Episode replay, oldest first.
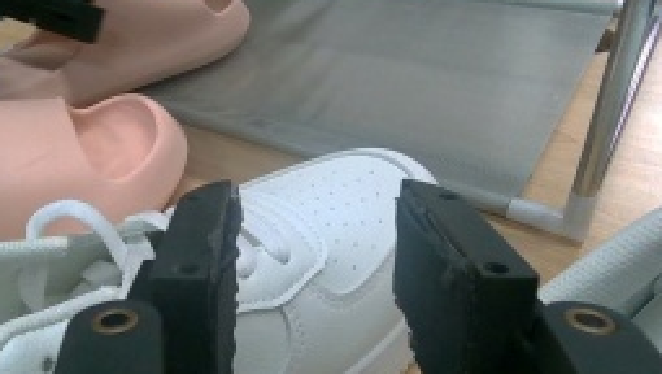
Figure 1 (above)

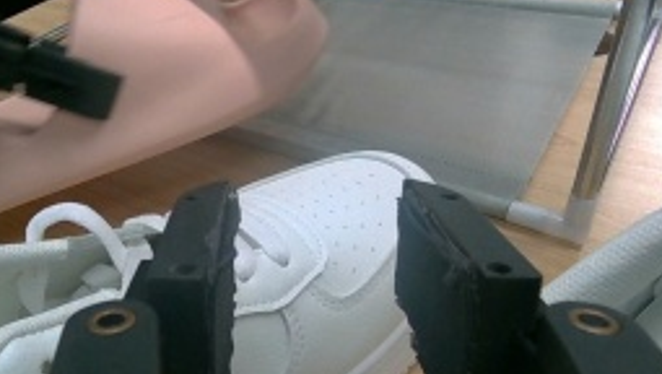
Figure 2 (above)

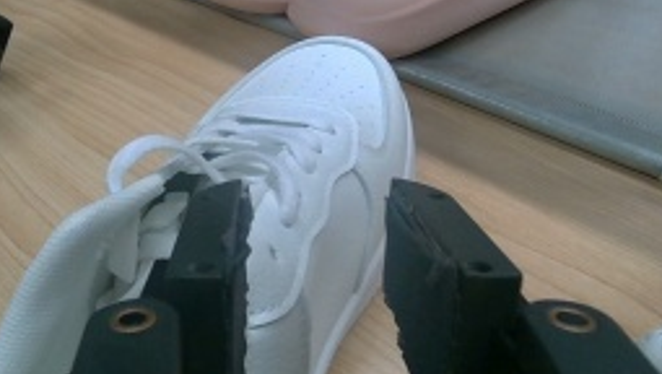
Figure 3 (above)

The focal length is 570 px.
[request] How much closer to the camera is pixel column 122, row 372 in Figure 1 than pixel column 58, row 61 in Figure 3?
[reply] 31.0 cm
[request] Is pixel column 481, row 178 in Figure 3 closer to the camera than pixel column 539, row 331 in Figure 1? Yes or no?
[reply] No
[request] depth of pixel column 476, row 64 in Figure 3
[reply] 33.3 cm
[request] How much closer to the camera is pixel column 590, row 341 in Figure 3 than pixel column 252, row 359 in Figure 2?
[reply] 9.8 cm
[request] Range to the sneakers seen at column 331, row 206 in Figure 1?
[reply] 20.9 cm
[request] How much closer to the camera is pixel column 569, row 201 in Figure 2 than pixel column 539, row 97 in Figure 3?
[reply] 4.3 cm
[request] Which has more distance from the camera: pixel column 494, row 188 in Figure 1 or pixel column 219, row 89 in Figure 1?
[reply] Pixel column 219, row 89 in Figure 1
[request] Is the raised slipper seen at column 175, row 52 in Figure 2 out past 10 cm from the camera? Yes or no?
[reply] Yes
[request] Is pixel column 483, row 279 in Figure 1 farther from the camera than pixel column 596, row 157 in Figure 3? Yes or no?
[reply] No
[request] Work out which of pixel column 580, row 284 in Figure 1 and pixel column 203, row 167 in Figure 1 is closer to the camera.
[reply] Pixel column 580, row 284 in Figure 1
